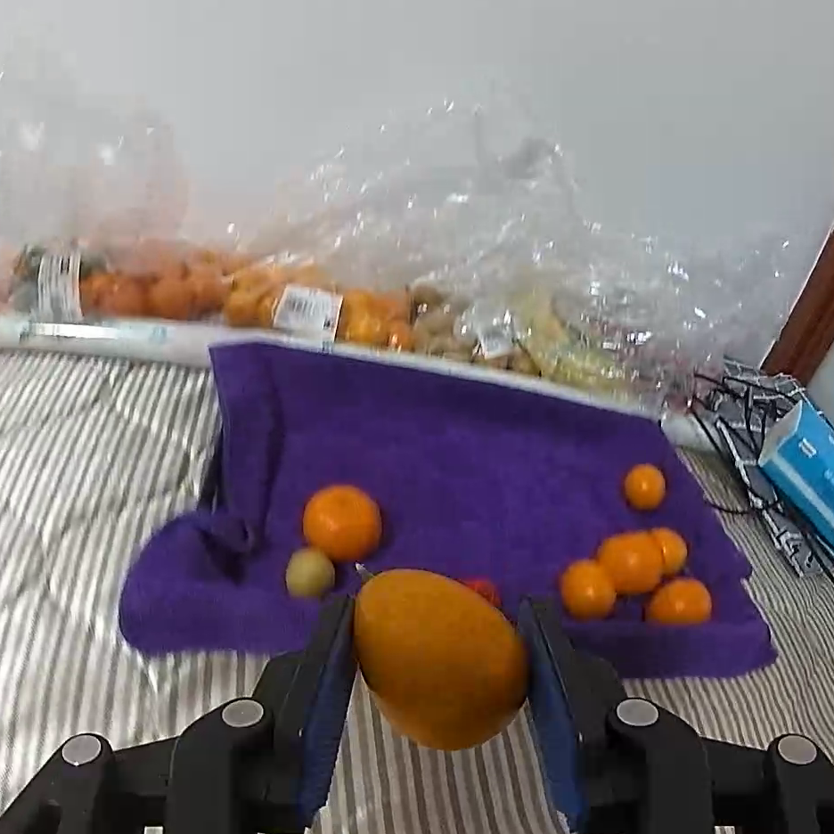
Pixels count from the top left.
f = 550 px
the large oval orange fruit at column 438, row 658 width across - 3 cm
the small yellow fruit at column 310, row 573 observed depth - 26 cm
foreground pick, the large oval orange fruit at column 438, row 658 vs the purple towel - The large oval orange fruit
